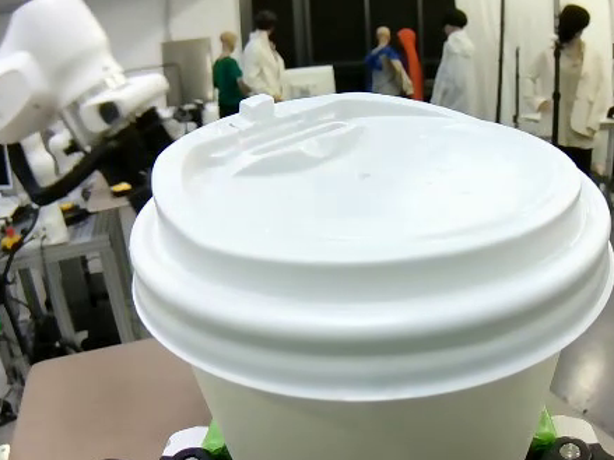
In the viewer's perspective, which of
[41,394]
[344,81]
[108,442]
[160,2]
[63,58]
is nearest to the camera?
[63,58]

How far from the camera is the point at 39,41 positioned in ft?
1.498

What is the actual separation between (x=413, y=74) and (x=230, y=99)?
2.176 meters

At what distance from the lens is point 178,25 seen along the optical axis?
19.661 ft

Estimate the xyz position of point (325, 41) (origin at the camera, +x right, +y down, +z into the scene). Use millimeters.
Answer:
(200, -2467, 6368)

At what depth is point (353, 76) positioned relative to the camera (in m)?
6.580

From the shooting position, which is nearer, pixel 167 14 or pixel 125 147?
pixel 125 147

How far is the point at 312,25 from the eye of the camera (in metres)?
6.274

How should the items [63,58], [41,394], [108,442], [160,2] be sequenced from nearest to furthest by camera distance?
[63,58] < [108,442] < [41,394] < [160,2]

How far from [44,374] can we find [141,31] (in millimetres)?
5899

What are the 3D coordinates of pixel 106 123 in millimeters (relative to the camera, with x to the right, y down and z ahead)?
(-202, -107, 481)

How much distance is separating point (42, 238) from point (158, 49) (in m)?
4.620

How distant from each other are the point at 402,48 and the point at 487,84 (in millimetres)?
1289

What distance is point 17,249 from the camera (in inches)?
77.43

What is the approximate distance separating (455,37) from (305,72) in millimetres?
2011

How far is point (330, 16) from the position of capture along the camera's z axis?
247.37 inches

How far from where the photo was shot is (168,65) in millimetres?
6078

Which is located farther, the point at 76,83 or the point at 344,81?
the point at 344,81

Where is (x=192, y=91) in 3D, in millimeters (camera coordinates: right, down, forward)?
(-1477, -1757, 6247)

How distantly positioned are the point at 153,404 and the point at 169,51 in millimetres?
6022

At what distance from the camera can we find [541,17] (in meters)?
4.063

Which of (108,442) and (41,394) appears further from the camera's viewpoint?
(41,394)

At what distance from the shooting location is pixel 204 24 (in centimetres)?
610.8
